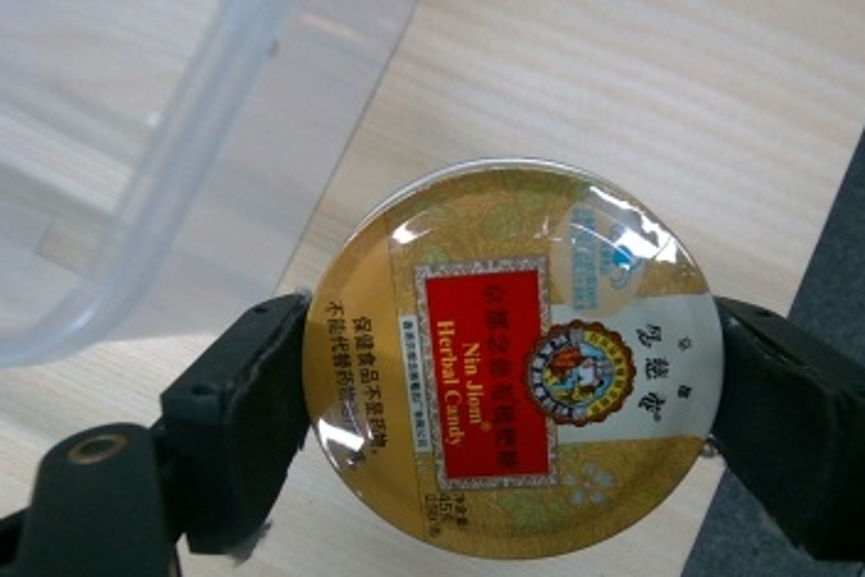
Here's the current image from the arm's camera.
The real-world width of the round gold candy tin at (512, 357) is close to 6 cm.
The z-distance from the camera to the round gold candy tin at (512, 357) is 8 cm.
